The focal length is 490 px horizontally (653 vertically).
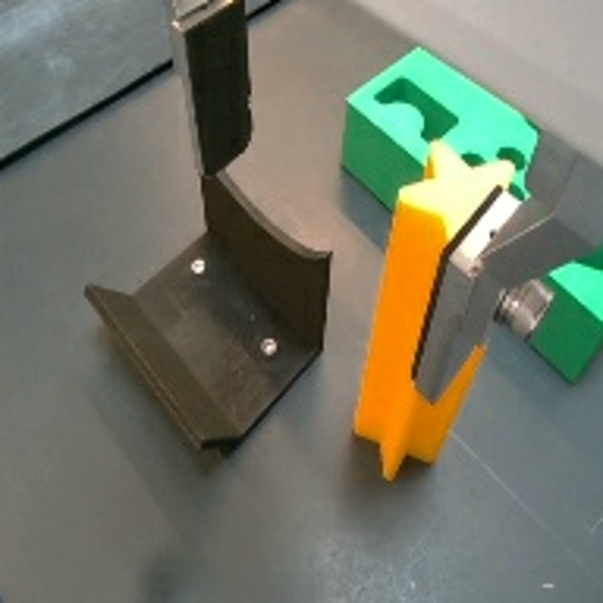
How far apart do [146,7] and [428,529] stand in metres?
0.439

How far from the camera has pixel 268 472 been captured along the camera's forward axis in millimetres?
299

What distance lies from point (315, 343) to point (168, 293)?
111 mm

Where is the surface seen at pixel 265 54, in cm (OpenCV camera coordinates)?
(-3.7, -19.2, 51.8)

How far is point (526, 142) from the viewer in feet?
1.251

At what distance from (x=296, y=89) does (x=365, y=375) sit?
29.1cm

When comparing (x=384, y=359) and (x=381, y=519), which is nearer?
(x=384, y=359)

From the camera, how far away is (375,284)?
37.5 cm

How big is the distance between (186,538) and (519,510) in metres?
0.200

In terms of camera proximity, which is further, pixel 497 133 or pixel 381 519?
pixel 497 133

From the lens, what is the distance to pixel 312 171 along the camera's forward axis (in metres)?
0.435

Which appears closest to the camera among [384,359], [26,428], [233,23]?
[233,23]

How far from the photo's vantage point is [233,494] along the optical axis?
0.291m

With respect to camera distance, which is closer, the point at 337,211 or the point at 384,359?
the point at 384,359

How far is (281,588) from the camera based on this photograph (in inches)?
10.46

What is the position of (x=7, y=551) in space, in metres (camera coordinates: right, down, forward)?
(-0.168, 0.107, 0.269)

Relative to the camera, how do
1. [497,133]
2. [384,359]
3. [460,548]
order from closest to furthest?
[384,359] < [460,548] < [497,133]

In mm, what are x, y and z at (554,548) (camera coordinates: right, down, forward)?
(149, 109, 281)

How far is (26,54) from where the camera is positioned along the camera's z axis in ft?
1.411

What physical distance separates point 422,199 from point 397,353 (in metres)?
0.072

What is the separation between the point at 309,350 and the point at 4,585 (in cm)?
20.7

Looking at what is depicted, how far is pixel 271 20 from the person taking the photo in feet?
1.806

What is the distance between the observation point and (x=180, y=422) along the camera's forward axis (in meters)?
0.272
